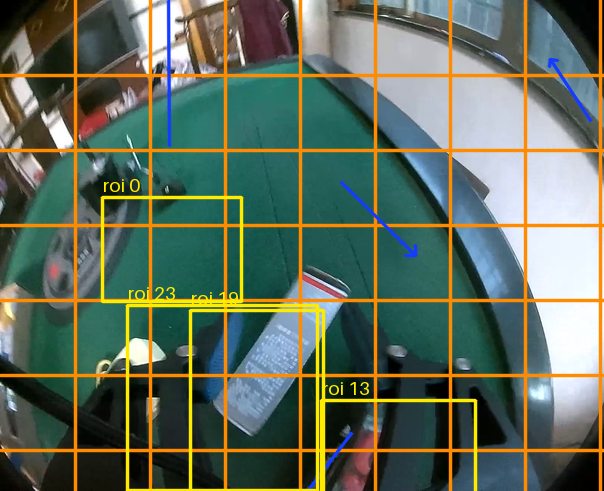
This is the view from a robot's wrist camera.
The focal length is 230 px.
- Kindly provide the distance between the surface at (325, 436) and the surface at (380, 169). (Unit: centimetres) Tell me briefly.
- About 22.2 centimetres.
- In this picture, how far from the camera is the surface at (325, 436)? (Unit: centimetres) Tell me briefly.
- About 10.4 centimetres from the camera.
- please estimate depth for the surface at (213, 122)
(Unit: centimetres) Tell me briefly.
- Somewhere near 28.7 centimetres.
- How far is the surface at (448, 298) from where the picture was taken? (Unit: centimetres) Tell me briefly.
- 13.7 centimetres, roughly.
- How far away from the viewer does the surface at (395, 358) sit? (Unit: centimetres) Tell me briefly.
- Around 7.1 centimetres.
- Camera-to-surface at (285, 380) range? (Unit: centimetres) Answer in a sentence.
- It's roughly 10.1 centimetres from the lens.
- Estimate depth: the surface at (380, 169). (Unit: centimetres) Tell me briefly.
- Close to 20.3 centimetres.
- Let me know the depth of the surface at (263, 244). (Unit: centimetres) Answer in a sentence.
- That's 17.5 centimetres.
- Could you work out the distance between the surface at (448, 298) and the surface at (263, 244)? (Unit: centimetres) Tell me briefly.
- Looks like 14.4 centimetres.
